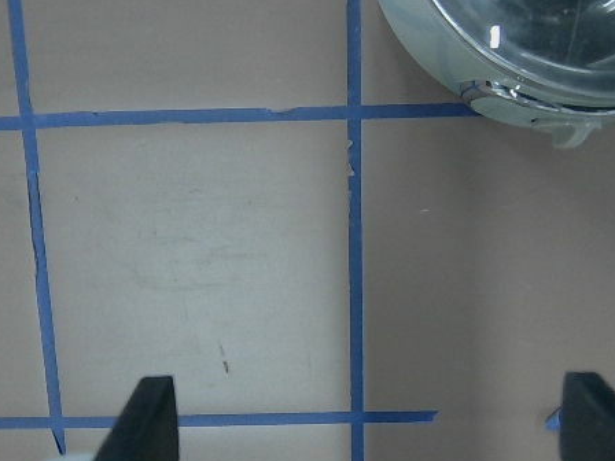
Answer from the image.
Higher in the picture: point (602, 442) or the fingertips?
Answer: the fingertips
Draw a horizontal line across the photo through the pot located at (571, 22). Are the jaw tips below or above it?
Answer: below
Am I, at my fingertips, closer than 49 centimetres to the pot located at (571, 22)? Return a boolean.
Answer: true
